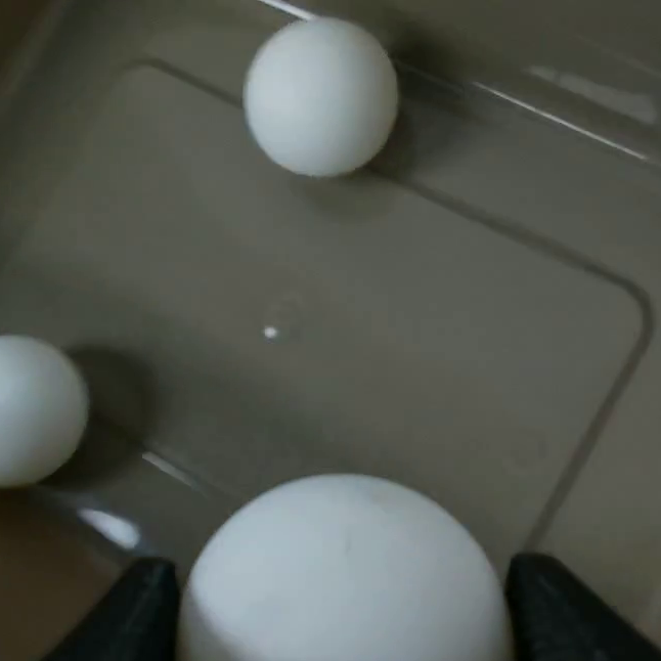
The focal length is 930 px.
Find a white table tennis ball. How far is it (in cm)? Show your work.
Pixel: (342, 637)
Endpoints: (182, 605), (505, 605)
Span in the image = 505 - 182 = 323 px
True span ≈ 3.6 cm
Depth = focal length · true span / span in the image = 930 · 3.6 / 323 = 10.4 cm
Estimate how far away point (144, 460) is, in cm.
25.0
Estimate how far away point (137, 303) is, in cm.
25.9
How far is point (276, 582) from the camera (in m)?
0.099
